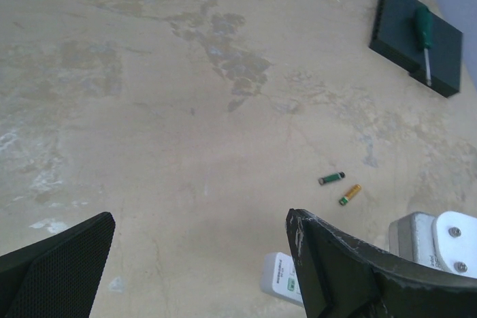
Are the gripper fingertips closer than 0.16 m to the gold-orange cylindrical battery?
No.
